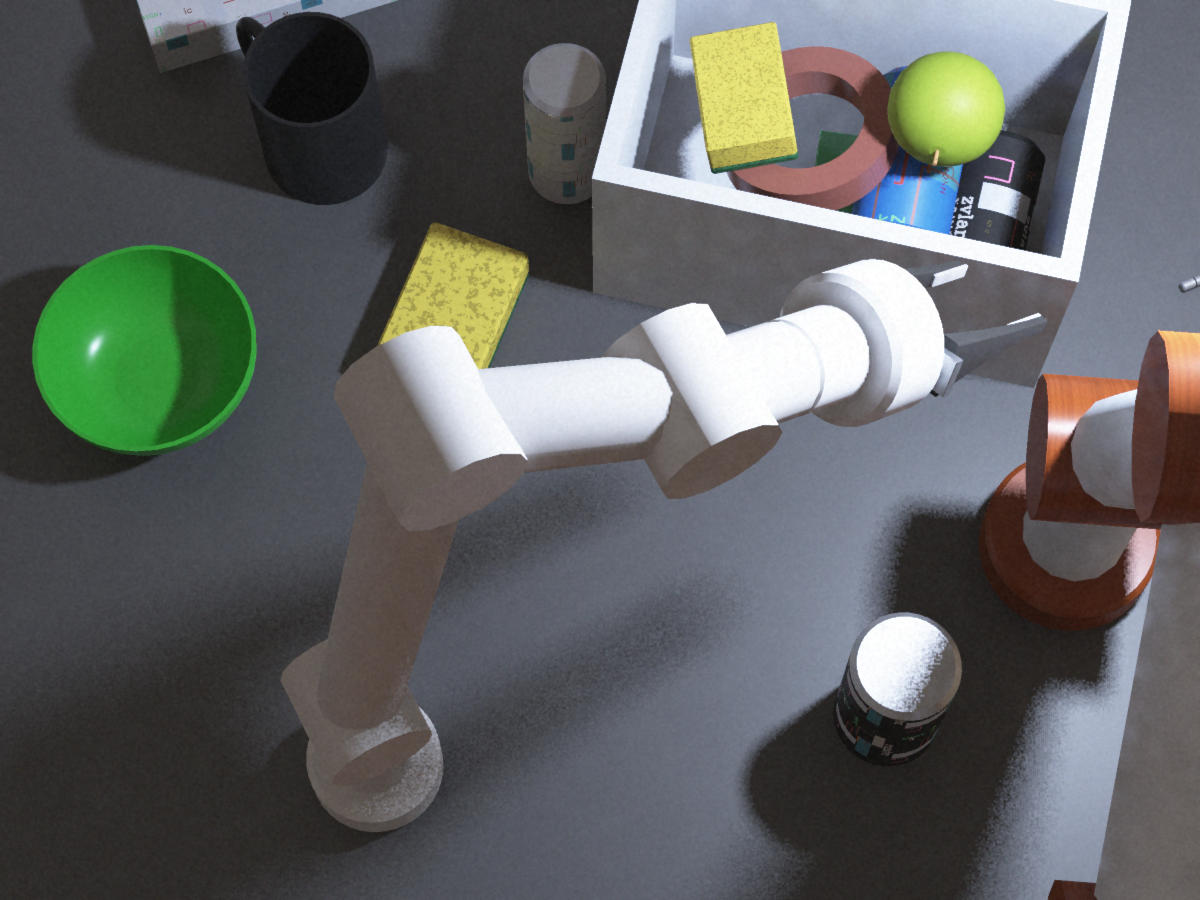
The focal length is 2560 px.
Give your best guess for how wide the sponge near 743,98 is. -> 0.06 m.
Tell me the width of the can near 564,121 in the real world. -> 0.05 m.
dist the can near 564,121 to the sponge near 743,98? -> 0.11 m.
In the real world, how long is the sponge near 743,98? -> 0.09 m.
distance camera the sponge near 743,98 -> 1.61 m.
